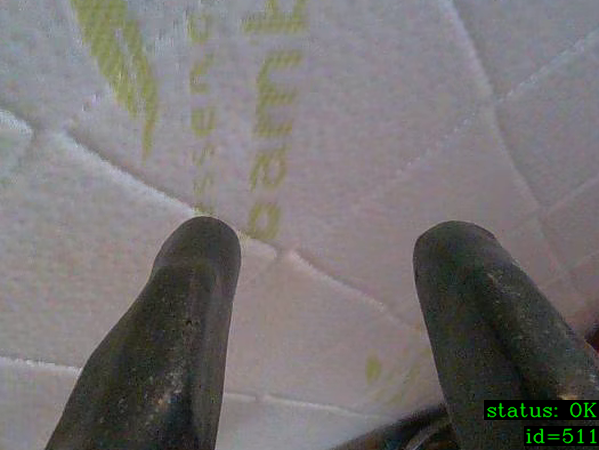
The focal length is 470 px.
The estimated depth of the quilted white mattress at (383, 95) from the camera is 15.4 cm.
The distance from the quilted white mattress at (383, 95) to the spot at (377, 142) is 1.9 cm.
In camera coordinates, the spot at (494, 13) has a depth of 14.4 cm.
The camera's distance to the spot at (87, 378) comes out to 6.2 cm.
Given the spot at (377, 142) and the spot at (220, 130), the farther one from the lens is the spot at (377, 142).
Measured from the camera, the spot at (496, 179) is 20.5 cm away.
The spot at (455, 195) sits 20.4 cm from the camera.
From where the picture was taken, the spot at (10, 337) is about 18.4 cm away.
